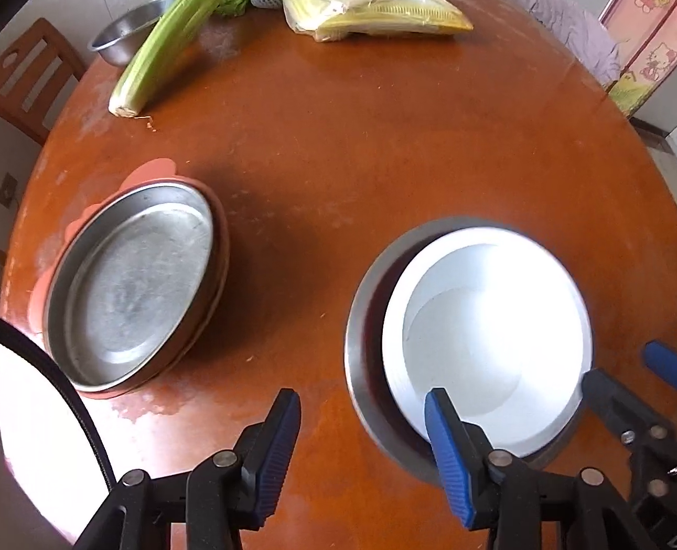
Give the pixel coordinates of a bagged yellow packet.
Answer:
[374,10]

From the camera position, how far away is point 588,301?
19.8 centimetres

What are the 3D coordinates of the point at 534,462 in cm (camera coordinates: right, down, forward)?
(9.8, 9.3, 12.0)

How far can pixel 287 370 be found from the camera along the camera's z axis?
181mm

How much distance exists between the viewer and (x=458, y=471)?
6.7 cm

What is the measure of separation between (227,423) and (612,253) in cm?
33.9

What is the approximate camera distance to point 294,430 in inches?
4.05

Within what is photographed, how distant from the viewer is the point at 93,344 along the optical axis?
0.157 metres

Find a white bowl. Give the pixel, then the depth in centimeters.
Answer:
[489,335], 17.4 centimeters

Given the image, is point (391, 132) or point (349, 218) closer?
point (349, 218)

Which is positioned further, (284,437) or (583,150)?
(583,150)

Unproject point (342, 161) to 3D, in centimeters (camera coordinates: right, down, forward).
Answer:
(0.2, -8.7, 23.5)

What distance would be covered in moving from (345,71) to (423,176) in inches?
6.01

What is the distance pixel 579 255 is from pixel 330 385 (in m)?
0.223

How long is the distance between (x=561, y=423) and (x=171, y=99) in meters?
0.414

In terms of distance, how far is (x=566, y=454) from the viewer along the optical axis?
157 mm

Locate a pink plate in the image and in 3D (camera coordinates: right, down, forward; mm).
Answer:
[151, 170], at (-138, -80, 200)

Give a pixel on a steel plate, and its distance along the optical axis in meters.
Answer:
[127, 288], 0.174 meters

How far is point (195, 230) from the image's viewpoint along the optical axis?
187mm

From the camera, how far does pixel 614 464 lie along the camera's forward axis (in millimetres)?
150

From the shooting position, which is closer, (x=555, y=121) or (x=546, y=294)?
(x=546, y=294)

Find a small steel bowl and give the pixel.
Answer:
(127, 35)

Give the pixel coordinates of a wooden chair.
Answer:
(22, 84)
